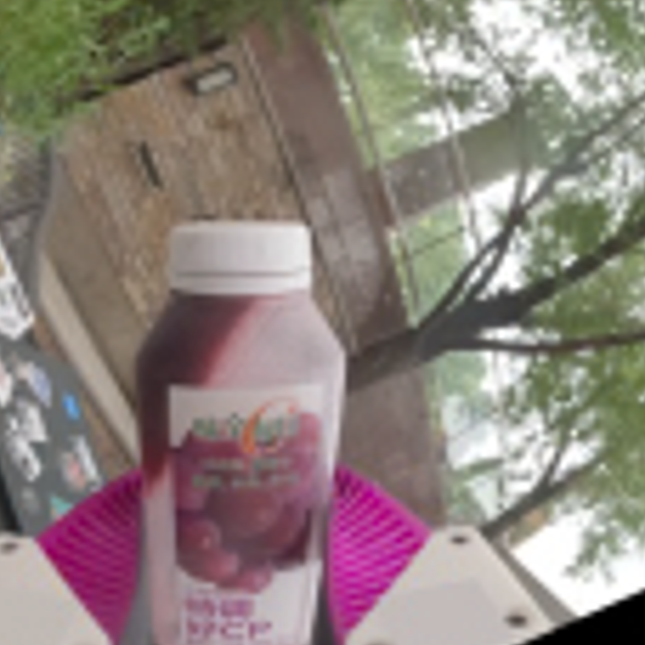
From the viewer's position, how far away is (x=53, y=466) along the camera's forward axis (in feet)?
1.503

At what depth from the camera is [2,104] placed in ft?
1.253

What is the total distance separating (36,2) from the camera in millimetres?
348

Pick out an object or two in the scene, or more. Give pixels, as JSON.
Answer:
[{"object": "purple-labelled bottle", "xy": [234, 432]}]

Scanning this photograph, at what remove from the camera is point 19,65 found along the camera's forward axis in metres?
0.370

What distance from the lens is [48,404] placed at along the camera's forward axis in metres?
0.509

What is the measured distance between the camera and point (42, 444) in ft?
1.493
